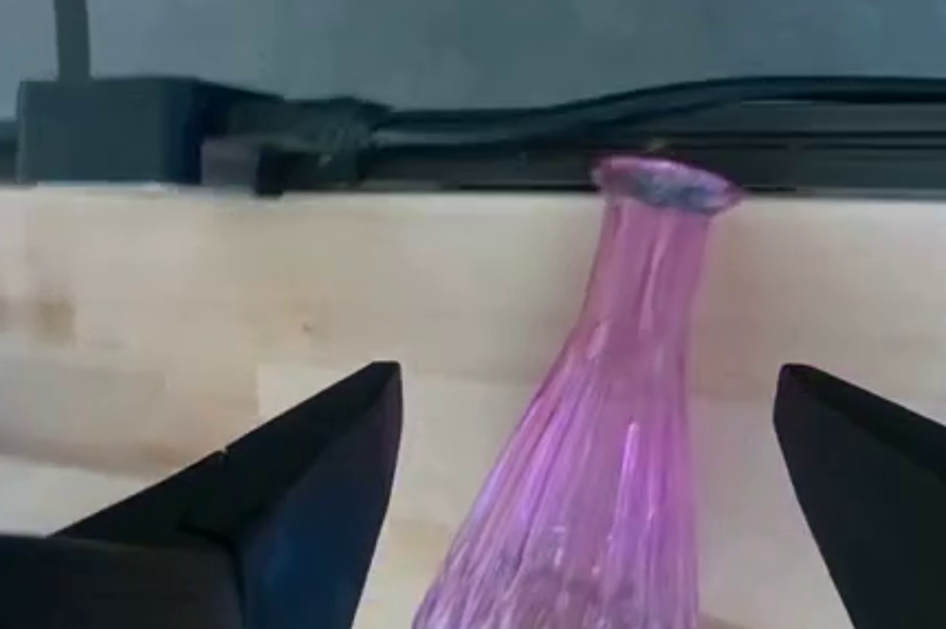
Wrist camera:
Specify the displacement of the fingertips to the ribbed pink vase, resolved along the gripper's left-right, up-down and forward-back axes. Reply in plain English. 4 millimetres left, 54 millimetres down and 20 millimetres forward in the hand's frame.
